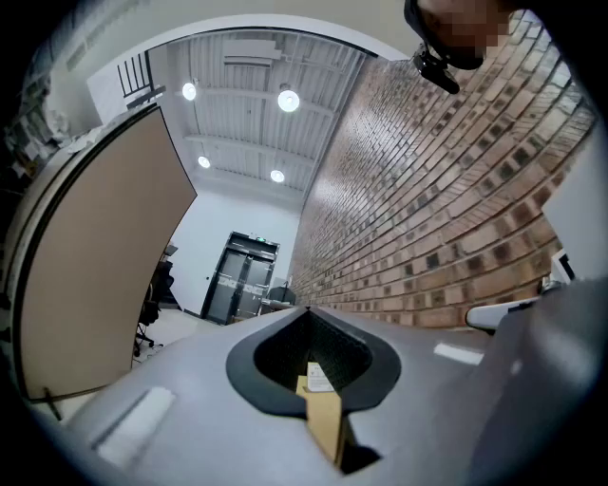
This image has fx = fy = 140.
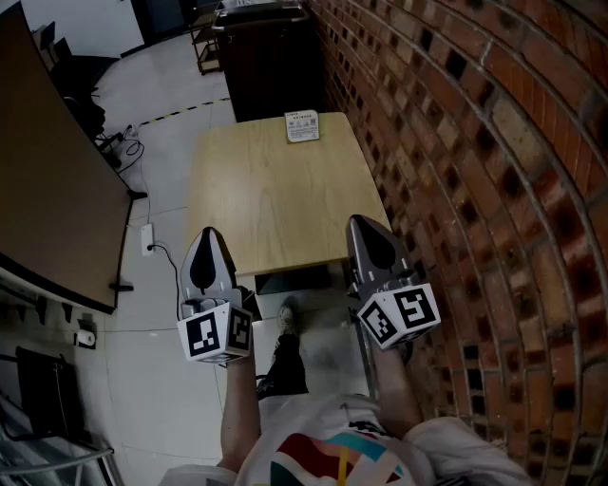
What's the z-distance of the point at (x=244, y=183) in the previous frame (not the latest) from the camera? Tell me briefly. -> Its depth is about 5.36 m.
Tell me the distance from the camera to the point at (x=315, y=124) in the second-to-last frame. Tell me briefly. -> That's 3.50 m.
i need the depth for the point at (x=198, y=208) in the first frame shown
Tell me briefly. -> That's 4.49 m.
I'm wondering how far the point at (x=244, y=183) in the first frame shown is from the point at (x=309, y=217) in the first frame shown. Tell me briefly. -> roughly 3.77 m
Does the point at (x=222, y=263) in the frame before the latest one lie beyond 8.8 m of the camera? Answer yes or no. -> No.
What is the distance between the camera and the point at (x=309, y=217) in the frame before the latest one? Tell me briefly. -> I'd estimate 3.28 m.
